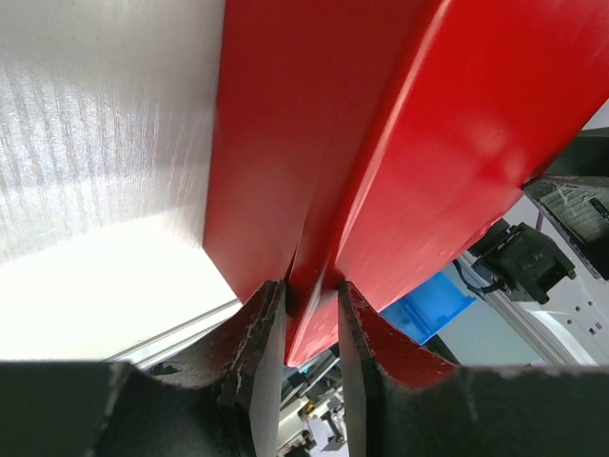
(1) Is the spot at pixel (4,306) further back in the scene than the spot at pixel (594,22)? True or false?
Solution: true
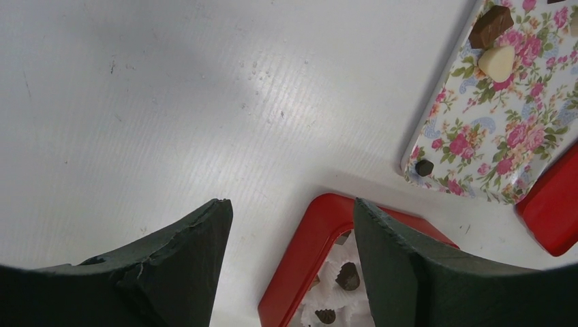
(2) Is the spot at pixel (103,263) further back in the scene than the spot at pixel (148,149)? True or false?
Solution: false
